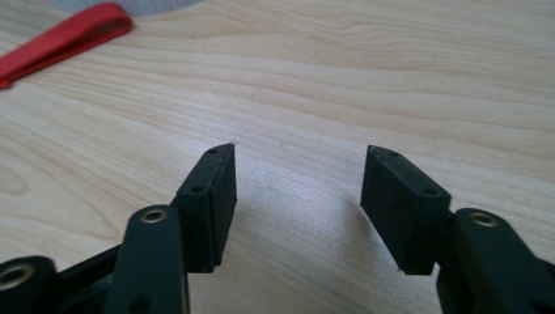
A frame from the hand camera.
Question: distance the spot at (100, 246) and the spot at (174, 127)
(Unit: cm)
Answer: It's about 5.8 cm.

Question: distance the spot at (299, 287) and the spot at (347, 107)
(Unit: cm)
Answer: It's about 8.4 cm.

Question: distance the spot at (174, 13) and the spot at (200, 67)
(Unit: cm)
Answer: It's about 5.4 cm.

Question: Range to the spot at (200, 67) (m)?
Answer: Depth: 0.152 m.

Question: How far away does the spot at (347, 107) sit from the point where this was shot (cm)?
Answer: That's 13.8 cm.

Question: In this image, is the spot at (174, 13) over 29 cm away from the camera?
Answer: No.

